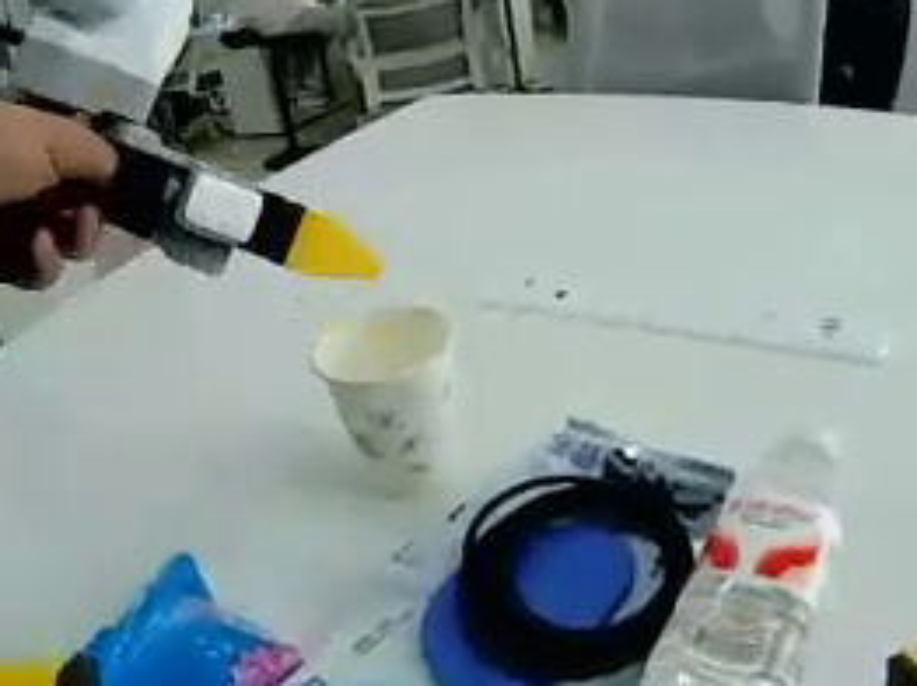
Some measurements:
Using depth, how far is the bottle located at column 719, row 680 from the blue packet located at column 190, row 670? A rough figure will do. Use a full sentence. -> The distance separating the bottle located at column 719, row 680 and the blue packet located at column 190, row 670 is roughly 21 centimetres.
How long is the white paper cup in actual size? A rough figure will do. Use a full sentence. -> Judging from the image, the white paper cup is about 9 centimetres long.
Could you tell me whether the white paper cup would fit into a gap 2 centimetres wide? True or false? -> false
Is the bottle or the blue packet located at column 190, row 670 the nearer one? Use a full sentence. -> Of the bottle and the blue packet located at column 190, row 670, the camera is closer to the bottle.
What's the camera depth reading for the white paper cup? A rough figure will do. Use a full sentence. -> From the lens, the white paper cup is about 35 centimetres away.
